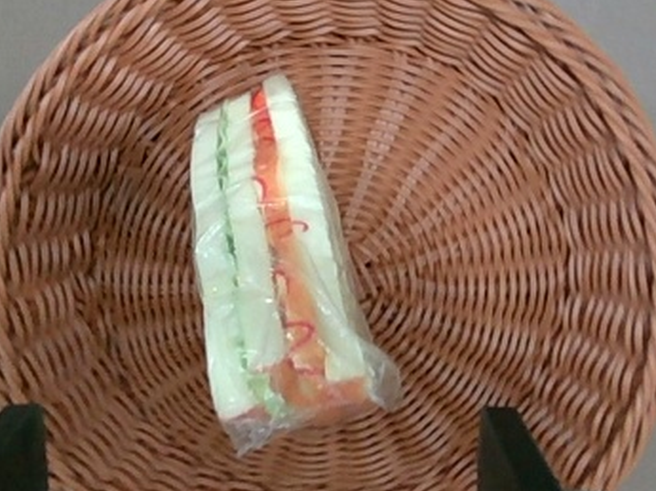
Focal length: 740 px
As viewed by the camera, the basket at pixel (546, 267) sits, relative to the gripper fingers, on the right.
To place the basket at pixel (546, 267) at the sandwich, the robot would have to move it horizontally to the left in the image.
